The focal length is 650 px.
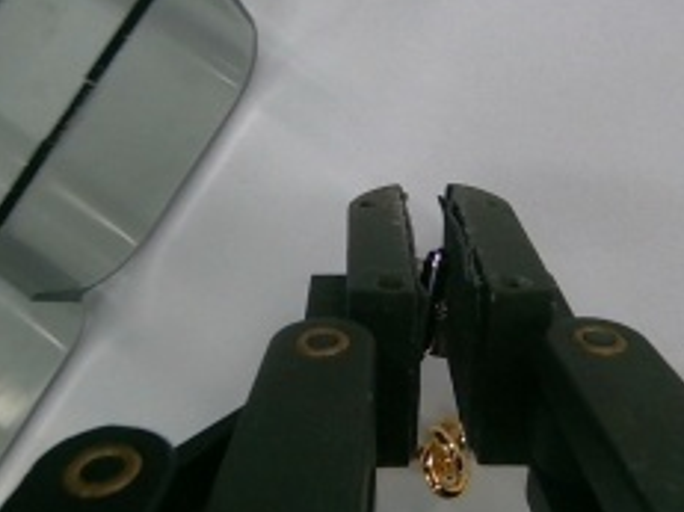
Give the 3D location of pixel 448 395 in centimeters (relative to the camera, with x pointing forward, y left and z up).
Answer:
(10.9, -1.8, -2.3)

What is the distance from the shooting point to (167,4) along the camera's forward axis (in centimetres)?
9.1

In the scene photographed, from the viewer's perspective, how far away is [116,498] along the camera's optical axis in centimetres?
5.2

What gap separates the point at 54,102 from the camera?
0.14 metres

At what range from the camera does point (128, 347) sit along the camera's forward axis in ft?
0.44

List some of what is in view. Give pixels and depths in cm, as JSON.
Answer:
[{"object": "small gold stud", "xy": [442, 454], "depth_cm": 11.2}]

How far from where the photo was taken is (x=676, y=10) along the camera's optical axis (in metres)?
0.12

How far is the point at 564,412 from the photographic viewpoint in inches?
2.53

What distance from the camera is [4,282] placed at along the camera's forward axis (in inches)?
3.95

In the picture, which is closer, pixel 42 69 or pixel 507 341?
pixel 507 341

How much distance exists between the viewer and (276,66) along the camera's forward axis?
0.13m

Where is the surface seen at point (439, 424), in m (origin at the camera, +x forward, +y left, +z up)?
(0.118, -0.018, -0.031)

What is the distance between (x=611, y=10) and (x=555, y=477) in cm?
9.3

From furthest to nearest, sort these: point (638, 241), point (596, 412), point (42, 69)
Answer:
point (42, 69)
point (638, 241)
point (596, 412)

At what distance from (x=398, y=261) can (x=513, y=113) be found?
0.198ft

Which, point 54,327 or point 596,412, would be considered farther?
point 54,327

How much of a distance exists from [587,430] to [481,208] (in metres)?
0.04

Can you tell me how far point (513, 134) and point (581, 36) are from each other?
24 millimetres
